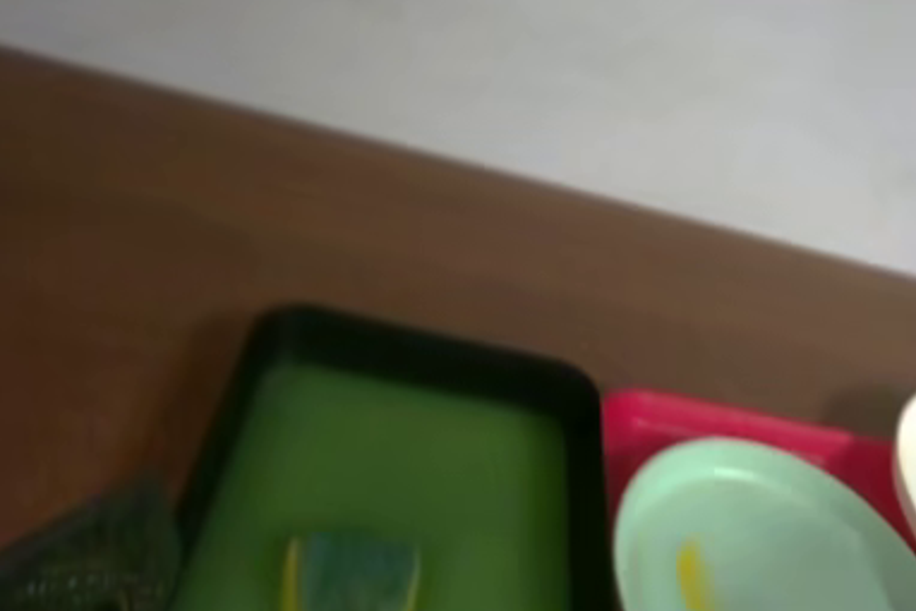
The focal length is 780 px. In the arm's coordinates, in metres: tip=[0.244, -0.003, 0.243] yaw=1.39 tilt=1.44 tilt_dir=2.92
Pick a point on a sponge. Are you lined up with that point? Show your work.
Sponge: at (351, 569)
Spot straight below the gripper: below the image
Error right in the image: about -0.018 m
Error up in the image: about 0.128 m
Image right, in the arm's axes = (cos(yaw), sin(yaw)) = (cos(1.39), sin(1.39)) = (0.180, 0.984)
Image up, in the arm's axes = (-sin(yaw), cos(yaw)) = (-0.984, 0.180)
Move = error right * image right + error up * image up = -0.018 * (0.180, 0.984) + 0.128 * (-0.984, 0.180) = (-0.129, 0.005) m
New position = tip + move = (0.244, -0.003) + (-0.129, 0.005) = (0.115, 0.002) m
Length of the move = sqrt((-0.129)^2 + 0.005^2) = 0.129 m
Lined up (within 0.02 m)? 0.129 >= 0.02, so no
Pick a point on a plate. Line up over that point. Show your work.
Plate: at (770, 578)
Spot straight below the gripper: below the image
Error right in the image: about 0.198 m
Error up in the image: about 0.181 m
Image right, in the arm's axes = (cos(yaw), sin(yaw)) = (cos(1.39), sin(1.39)) = (0.180, 0.984)
Image up, in the arm's axes = (-sin(yaw), cos(yaw)) = (-0.984, 0.180)
Move = error right * image right + error up * image up = 0.198 * (0.180, 0.984) + 0.181 * (-0.984, 0.180) = (-0.142, 0.227) m
New position = tip + move = (0.244, -0.003) + (-0.142, 0.227) = (0.102, 0.224) m
Length of the move = sqrt((-0.142)^2 + 0.227^2) = 0.268 m
Already lined up (within 0.02 m)? 0.268 >= 0.02, so no
